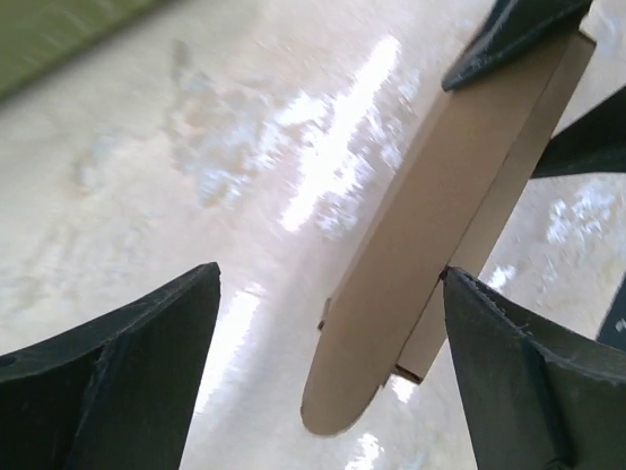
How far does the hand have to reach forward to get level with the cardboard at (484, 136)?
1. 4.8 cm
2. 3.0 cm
1

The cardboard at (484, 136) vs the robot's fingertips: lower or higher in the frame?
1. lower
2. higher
2

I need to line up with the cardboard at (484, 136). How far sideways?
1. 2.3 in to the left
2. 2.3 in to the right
2

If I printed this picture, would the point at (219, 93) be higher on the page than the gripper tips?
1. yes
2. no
1

